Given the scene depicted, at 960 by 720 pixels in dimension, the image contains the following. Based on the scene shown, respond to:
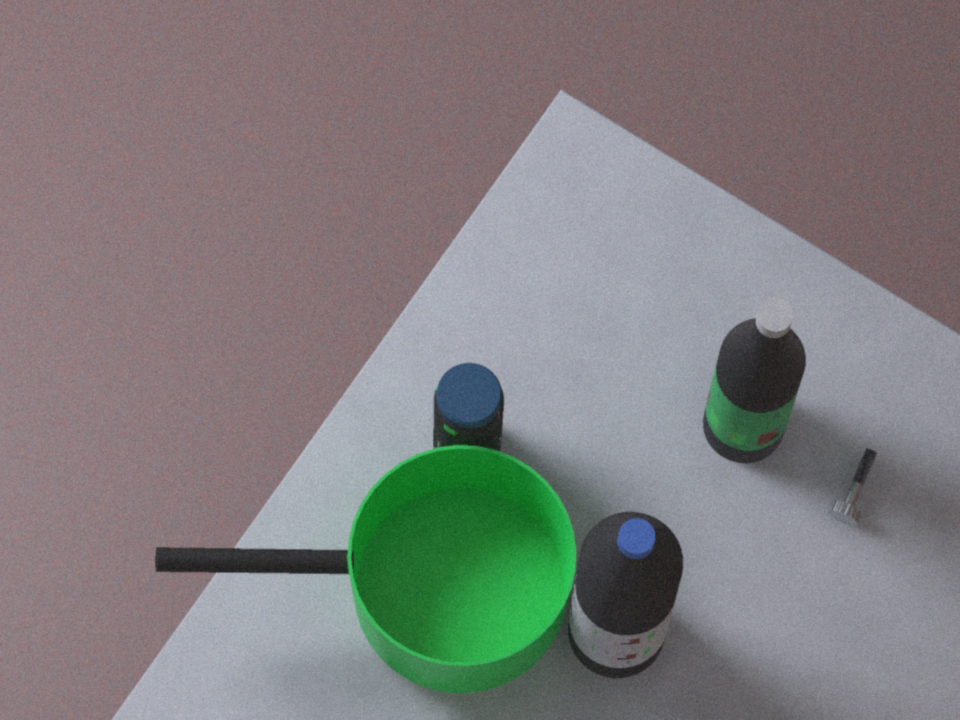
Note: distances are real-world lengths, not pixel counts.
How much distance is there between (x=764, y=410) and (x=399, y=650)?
0.381m

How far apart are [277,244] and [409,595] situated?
98.7 centimetres

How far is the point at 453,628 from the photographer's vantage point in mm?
3128

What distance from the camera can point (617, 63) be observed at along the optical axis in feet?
13.538

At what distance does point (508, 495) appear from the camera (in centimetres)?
315.8

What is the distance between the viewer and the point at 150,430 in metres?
3.969

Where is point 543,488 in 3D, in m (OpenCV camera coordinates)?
(0.056, 0.114, 3.070)

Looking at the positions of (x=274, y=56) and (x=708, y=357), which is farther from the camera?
(x=274, y=56)

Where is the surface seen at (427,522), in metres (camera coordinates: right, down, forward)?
(-0.048, 0.148, 3.160)

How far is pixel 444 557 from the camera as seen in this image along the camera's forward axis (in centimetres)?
315.0

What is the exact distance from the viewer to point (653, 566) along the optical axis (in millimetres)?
2870

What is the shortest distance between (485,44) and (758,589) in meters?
1.169

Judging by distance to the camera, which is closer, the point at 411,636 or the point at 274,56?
the point at 411,636

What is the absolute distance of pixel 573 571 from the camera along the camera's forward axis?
303.3 centimetres

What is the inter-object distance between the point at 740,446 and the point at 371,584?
35.6 cm

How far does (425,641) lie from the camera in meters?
3.124

